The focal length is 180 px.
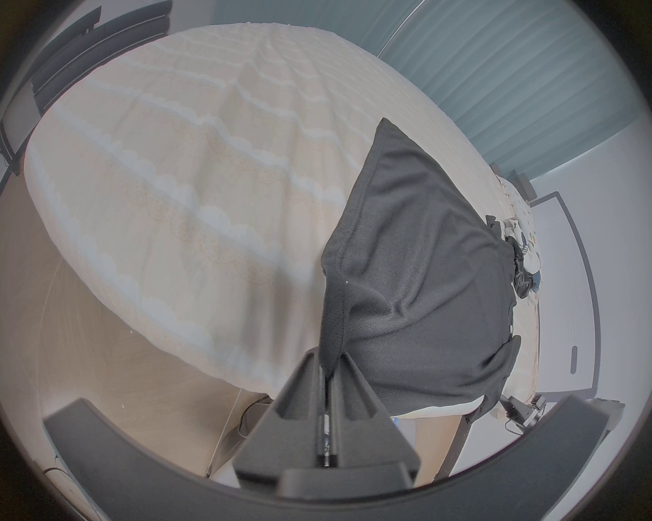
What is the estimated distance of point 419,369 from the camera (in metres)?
0.15

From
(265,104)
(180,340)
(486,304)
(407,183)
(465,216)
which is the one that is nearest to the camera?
(180,340)

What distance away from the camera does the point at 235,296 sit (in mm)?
108

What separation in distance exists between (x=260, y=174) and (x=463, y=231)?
0.33 meters

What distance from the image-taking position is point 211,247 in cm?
10.8

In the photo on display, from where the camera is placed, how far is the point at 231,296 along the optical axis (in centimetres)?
10.7

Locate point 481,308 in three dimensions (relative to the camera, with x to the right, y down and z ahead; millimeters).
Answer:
(267, 81, 235)

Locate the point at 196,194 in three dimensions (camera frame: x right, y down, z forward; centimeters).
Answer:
(-9.7, -5.0, 10.9)

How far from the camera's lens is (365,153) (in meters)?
0.21

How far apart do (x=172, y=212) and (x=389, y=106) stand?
0.49m

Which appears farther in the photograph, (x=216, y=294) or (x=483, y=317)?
(x=483, y=317)

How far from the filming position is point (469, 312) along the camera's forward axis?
214 mm

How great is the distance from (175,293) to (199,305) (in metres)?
0.02

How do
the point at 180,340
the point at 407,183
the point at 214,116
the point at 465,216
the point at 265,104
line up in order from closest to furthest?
the point at 180,340
the point at 214,116
the point at 265,104
the point at 407,183
the point at 465,216

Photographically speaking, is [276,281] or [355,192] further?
[355,192]

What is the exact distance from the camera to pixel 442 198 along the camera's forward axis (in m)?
0.26

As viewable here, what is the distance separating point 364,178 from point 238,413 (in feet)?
2.11

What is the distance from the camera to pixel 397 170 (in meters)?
0.22

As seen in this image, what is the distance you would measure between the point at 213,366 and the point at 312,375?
0.274 ft

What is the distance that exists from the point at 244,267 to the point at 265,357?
0.205ft

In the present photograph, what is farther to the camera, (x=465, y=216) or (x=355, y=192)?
(x=465, y=216)

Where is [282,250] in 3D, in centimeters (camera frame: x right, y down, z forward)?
(-3.2, -0.8, 13.0)

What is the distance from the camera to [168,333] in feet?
0.28
